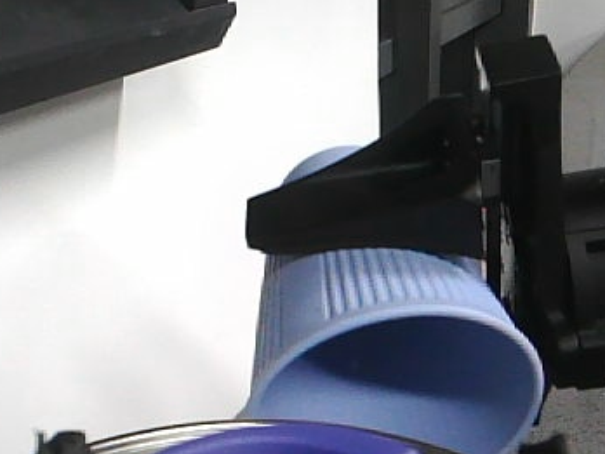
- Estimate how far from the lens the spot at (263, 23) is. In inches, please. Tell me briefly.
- Looks like 23.8 in.
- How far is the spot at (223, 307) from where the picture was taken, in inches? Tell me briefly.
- Estimated at 24.2 in.
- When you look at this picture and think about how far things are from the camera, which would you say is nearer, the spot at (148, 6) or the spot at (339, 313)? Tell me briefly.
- The spot at (339, 313), I think.
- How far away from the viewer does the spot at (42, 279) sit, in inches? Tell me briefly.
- It's about 17.4 in away.
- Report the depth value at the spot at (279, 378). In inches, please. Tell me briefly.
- The camera is 10.3 in from the spot at (279, 378).
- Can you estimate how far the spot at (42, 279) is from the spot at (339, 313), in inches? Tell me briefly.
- Around 10.2 in.
